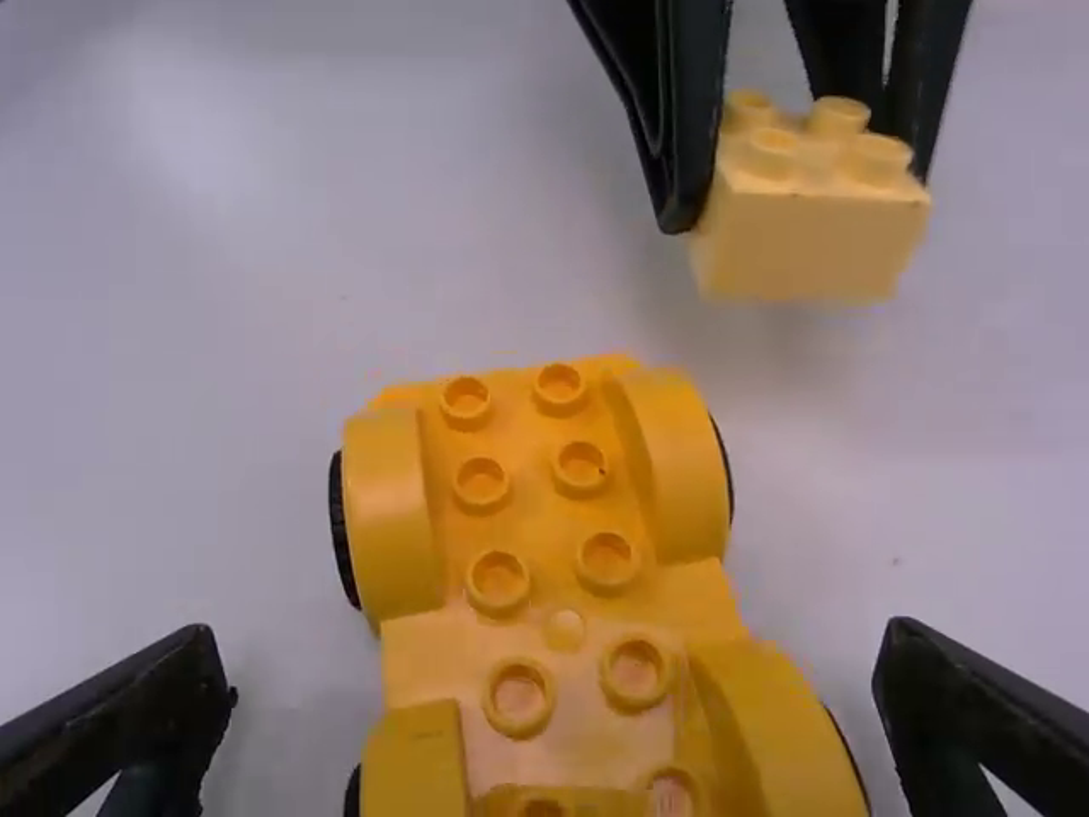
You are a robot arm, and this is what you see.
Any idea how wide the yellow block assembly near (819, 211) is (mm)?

Looks like 32 mm.

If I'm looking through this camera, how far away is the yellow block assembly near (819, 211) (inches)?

Roughly 3.9 in from the viewpoint.

